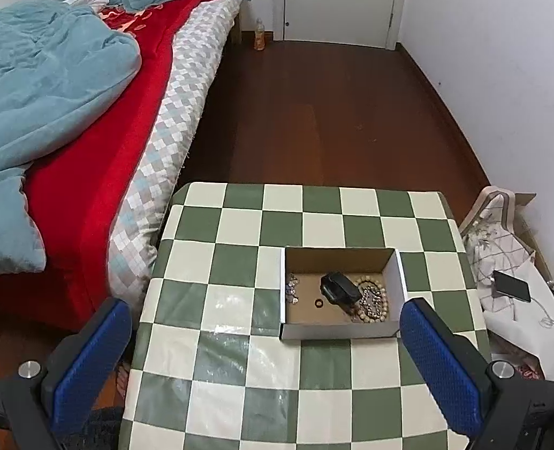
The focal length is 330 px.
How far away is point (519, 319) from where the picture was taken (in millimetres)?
691

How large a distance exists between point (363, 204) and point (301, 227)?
13.8 centimetres

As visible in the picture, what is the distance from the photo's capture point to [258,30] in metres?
2.007

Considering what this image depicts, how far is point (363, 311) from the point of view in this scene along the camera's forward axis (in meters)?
0.492

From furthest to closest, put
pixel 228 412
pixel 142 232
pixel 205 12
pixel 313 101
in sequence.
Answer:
1. pixel 313 101
2. pixel 205 12
3. pixel 142 232
4. pixel 228 412

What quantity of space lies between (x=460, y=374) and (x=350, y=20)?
8.149 feet

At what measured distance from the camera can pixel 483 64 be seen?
44.58 inches

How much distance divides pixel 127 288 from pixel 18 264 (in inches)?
8.20

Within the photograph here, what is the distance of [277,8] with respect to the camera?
193.0 centimetres

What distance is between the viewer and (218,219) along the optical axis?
23.40 inches

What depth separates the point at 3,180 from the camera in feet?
1.492

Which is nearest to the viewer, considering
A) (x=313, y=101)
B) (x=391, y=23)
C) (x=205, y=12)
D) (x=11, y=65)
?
(x=11, y=65)

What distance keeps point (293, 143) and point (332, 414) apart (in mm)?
1195

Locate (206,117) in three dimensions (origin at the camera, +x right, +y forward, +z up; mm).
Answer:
(-340, 1515, 519)

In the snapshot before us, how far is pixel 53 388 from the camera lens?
0.061m

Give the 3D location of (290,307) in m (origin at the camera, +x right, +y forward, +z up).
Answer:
(0.022, 0.497, -0.127)

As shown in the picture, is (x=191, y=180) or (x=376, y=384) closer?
(x=376, y=384)

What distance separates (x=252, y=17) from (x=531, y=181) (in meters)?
2.015

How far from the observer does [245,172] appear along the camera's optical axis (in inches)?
50.99

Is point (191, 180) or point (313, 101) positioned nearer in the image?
point (191, 180)

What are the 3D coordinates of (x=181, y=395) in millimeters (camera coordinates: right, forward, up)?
(-131, 405, -242)

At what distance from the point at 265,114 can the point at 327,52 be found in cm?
92.6

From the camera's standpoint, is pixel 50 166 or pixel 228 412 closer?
pixel 228 412
